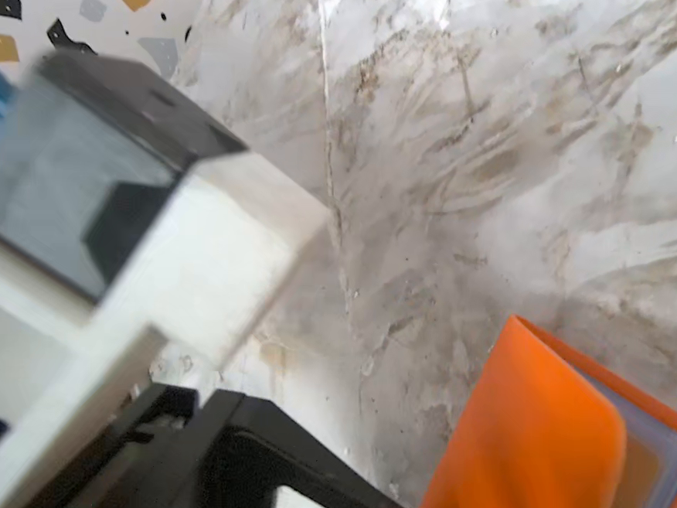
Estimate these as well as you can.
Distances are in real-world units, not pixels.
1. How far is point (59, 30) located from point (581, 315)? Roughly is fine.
60 cm.
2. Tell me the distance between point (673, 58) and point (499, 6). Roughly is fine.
9 cm.
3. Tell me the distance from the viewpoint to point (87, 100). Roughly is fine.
9 cm.
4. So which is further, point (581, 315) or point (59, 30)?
Point (59, 30).
